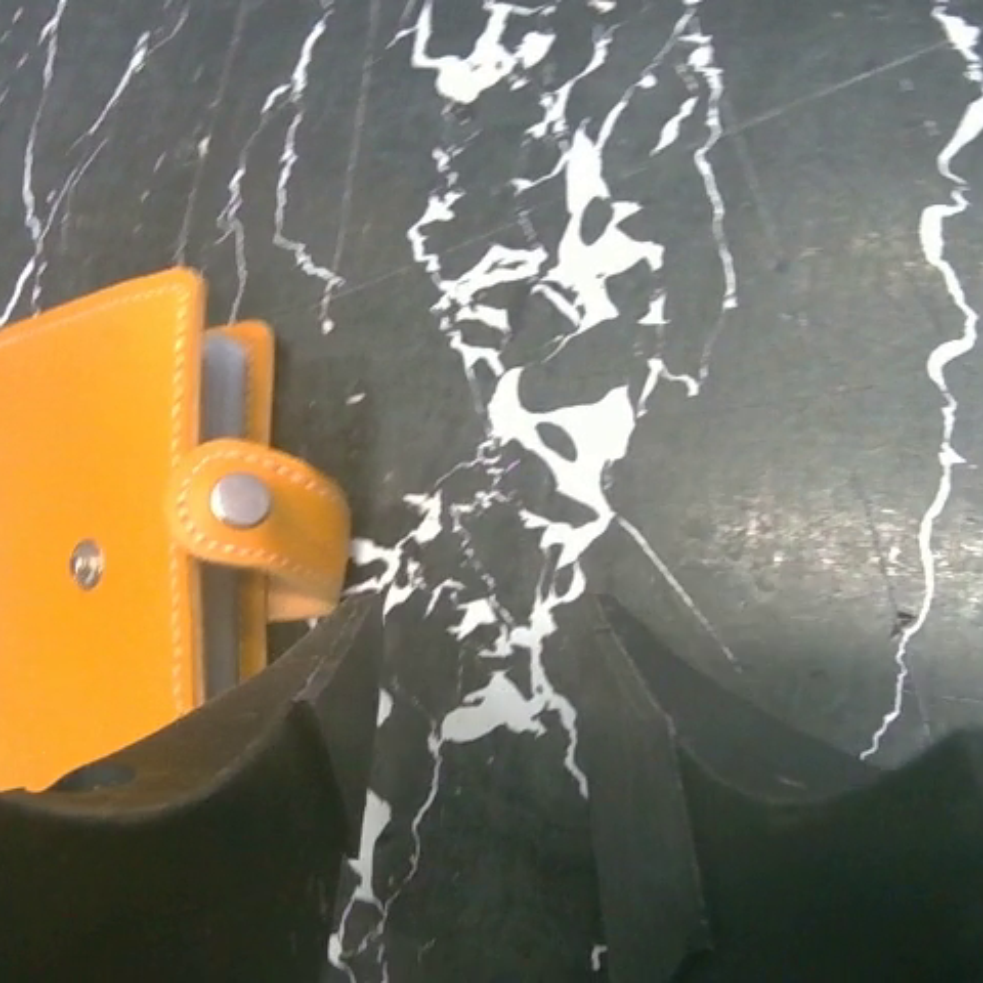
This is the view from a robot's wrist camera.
Prompt: What left-right shift would put the TCP in line with the orange cover at (93, 465)?
Response: left by 6.9 cm

Prompt: How far in the gripper's pointing direction does the orange cover at (93, 465) lie beyond the fingertips?
Response: about 2.7 cm

